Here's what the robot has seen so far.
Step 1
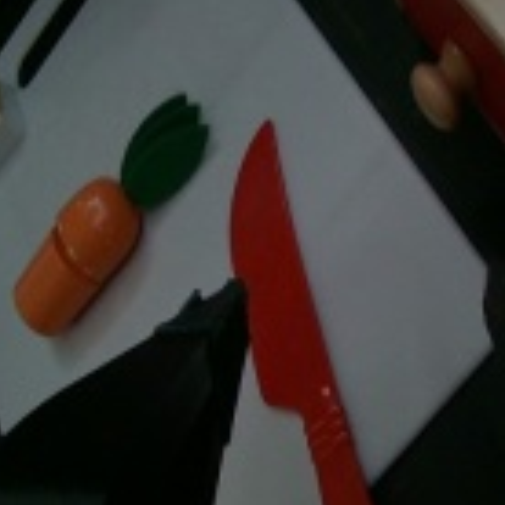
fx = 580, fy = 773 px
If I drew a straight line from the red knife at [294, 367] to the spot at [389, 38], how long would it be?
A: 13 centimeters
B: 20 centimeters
A
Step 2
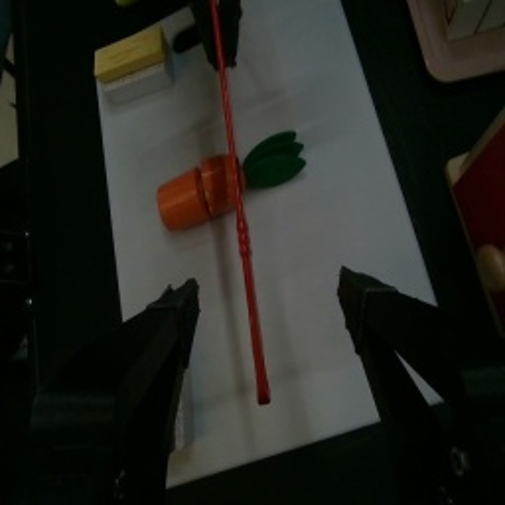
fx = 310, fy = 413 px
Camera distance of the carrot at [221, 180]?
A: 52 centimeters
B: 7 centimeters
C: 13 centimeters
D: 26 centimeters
D
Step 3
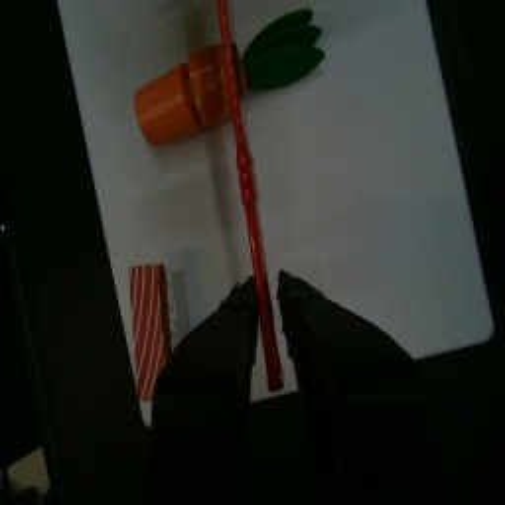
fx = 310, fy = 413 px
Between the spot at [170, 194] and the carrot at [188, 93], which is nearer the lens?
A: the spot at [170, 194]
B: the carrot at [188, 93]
B
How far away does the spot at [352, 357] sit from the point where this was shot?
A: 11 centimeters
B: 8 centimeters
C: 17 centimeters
B
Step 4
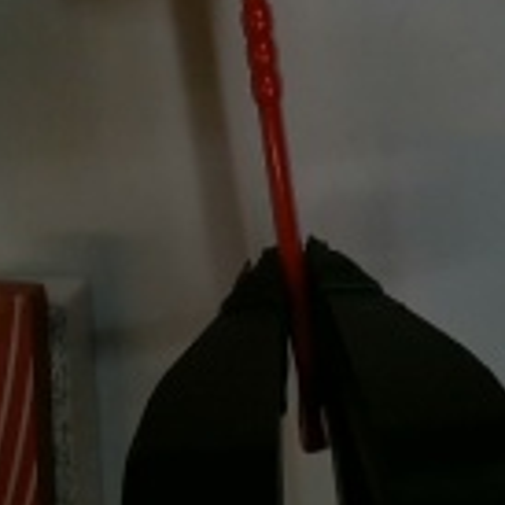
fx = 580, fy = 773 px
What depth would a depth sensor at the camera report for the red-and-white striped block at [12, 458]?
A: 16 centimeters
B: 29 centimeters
A
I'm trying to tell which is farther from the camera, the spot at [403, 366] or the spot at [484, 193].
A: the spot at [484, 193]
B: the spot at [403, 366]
A
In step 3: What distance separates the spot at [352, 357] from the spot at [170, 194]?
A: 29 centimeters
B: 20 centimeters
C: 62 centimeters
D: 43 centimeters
B
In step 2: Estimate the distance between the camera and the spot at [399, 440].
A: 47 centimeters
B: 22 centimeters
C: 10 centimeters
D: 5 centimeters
C
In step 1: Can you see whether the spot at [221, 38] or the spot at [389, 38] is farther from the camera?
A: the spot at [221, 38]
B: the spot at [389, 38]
A
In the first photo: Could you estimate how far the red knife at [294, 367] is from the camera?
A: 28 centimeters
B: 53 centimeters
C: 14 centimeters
A
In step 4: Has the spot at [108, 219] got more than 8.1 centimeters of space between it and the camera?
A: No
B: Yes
B
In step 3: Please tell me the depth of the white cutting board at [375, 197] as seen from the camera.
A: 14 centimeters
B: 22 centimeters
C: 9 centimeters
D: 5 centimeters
B
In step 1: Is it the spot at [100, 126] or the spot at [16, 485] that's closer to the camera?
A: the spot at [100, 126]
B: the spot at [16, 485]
B
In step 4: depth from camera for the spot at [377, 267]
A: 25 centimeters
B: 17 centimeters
B
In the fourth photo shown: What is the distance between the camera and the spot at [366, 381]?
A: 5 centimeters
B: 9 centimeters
B
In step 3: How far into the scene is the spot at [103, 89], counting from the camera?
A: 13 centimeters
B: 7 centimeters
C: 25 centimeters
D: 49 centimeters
C
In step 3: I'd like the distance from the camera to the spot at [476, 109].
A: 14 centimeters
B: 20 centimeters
B
